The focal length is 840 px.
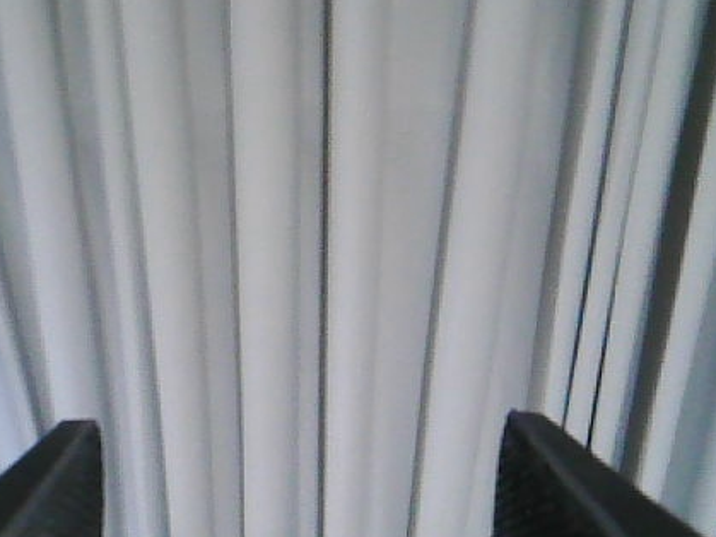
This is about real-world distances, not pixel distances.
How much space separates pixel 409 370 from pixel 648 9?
511 mm

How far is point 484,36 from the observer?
902mm

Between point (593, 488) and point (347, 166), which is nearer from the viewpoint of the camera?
point (593, 488)

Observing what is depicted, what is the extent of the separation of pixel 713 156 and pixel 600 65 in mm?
175

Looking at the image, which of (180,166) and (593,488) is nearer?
(593,488)

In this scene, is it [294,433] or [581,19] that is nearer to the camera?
[581,19]

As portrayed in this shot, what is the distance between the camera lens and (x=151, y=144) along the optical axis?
905mm

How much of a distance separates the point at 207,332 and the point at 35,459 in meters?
0.966

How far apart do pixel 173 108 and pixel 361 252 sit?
0.272 m

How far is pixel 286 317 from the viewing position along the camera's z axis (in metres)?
1.043

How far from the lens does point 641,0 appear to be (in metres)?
0.890

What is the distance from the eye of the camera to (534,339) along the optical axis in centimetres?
109.2

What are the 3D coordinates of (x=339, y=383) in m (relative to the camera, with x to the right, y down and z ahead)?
(-0.023, 0.146, 1.070)

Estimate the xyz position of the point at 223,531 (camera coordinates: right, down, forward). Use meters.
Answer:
(-0.192, 0.377, 1.207)

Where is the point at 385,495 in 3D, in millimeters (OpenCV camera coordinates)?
(39, 321, 1205)

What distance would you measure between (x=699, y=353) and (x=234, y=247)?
0.591 meters

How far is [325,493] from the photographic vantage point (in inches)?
45.55

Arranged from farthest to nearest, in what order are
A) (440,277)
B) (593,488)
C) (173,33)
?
1. (440,277)
2. (173,33)
3. (593,488)

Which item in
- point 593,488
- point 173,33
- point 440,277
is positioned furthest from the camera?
point 440,277

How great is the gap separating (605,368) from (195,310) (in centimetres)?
50.7

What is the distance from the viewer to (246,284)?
1.008 m

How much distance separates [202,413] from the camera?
1.082 m

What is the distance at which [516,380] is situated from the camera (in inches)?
43.96
